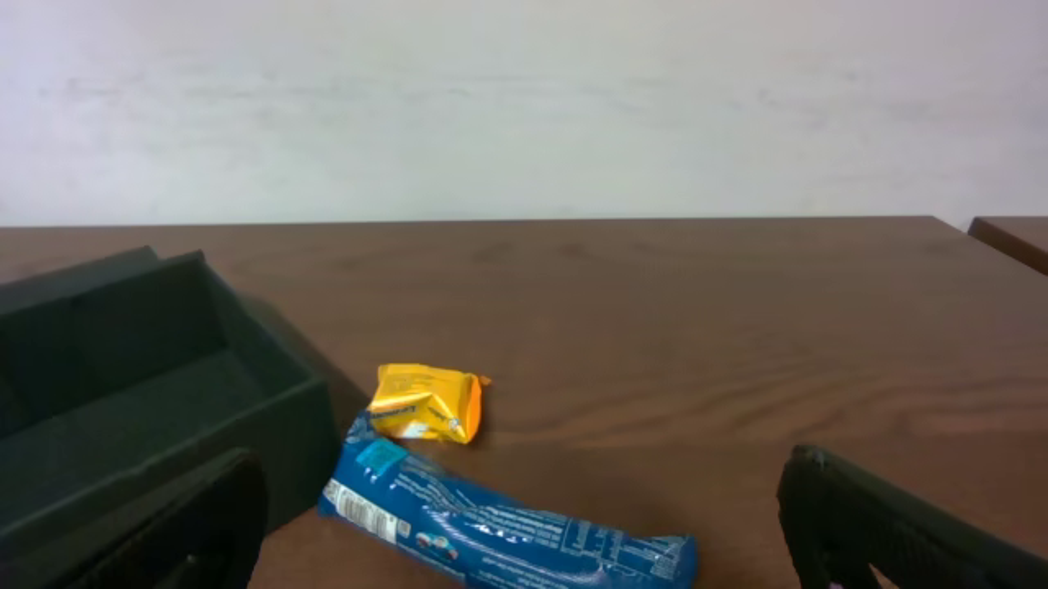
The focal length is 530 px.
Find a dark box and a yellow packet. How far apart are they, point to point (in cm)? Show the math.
Dark box: at (151, 378), depth: about 36.7 cm
Yellow packet: at (423, 408), depth: about 30.8 cm
Offset across the image: about 20.1 cm
Depth offset = 36.7 - 30.8 = 5.9 cm
Total distance = sqrt(offset across the image^2 + depth offset^2) = sqrt(20.1^2 + 5.9^2) = 20.9 cm
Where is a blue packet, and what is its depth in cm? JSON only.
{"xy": [500, 545], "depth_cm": 22.2}
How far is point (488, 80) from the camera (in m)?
0.543
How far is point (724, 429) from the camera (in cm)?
32.9
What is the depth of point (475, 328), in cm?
42.4
